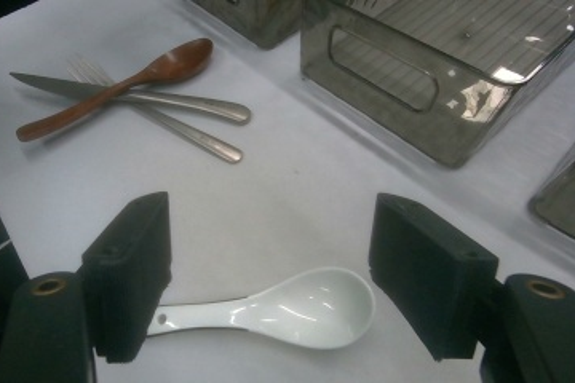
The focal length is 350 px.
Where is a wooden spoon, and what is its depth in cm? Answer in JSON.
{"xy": [181, 63], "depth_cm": 30.6}
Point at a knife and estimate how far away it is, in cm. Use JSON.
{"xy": [226, 109], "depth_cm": 28.4}
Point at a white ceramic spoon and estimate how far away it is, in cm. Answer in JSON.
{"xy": [313, 311], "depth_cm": 19.1}
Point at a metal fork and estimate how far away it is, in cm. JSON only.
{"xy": [85, 71], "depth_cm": 33.5}
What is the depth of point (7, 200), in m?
0.269
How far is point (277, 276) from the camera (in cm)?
21.3
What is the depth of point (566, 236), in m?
0.204
